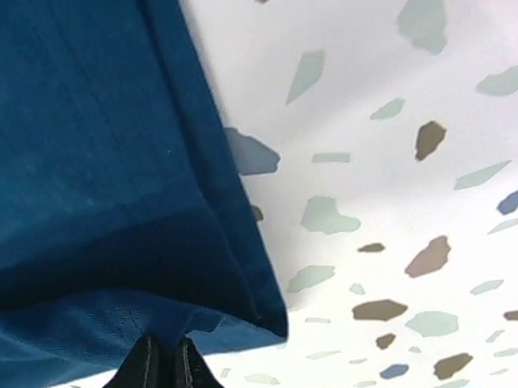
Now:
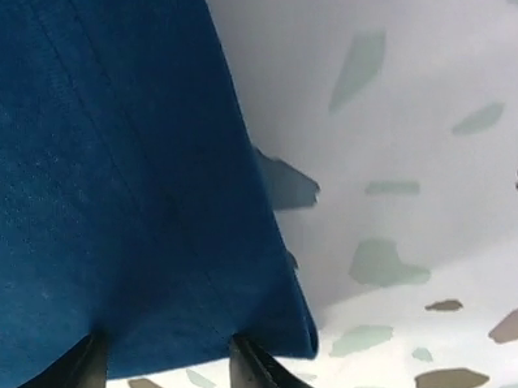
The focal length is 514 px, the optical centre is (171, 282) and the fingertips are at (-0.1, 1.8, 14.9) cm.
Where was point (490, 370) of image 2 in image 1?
[407, 300]
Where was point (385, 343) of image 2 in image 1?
[329, 279]
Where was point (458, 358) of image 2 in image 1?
[384, 291]
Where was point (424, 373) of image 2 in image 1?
[359, 304]
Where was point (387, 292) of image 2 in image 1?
[329, 238]
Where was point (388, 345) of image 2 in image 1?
[331, 282]
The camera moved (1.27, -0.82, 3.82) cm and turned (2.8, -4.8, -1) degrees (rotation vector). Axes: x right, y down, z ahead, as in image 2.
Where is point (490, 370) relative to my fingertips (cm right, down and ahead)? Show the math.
Match in image 1: (407, 300)
Lens distortion: small
Without the rotation = (407, 300) rotated by (-2.8, 4.8, 1) degrees = (462, 331)
Shift in y = 331 - 370 = -39 px
Pixels from centre = 331 - 282 = 49 px
Depth = (focal length * move down - pixels from centre * move ahead) / shift = (514 * (-0.82) - 49 * 3.82) / (-39) = (-421.48 - 187.18) / (-39) = -608.66 / (-39) = 15.6 cm
Right of the camera = (x - centre x) * depth / focal length = (490 - 171) * 15.6 / 514 = 9.7 cm
Down from the camera = (y - centre y) * depth / focal length = (370 - 282) * 15.6 / 514 = 2.7 cm
Offset = (right, down, depth) - fingertips = (9.7, 2.7, 15.6) - (-0.1, 1.8, 14.9) = (9.8, 0.9, 0.7) cm
Between the fingers? no
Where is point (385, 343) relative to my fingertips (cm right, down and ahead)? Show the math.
Match in image 1: (329, 279)
Lens distortion: small
Without the rotation = (329, 279) rotated by (-2.8, 4.8, 1) degrees = (378, 308)
Shift in y = 308 - 343 = -35 px
Pixels from centre = 308 - 282 = 26 px
Depth = (focal length * move down - pixels from centre * move ahead) / shift = (514 * (-0.82) - 26 * 3.82) / (-35) = (-421.48 - 99.32) / (-35) = -520.8 / (-35) = 14.9 cm
Right of the camera = (x - centre x) * depth / focal length = (385 - 171) * 14.9 / 514 = 6.2 cm
Down from the camera = (y - centre y) * depth / focal length = (343 - 282) * 14.9 / 514 = 1.8 cm
Offset = (right, down, depth) - fingertips = (6.2, 1.8, 14.9) - (-0.1, 1.8, 14.9) = (6.3, 0.0, 0.0) cm
Between the fingers? no
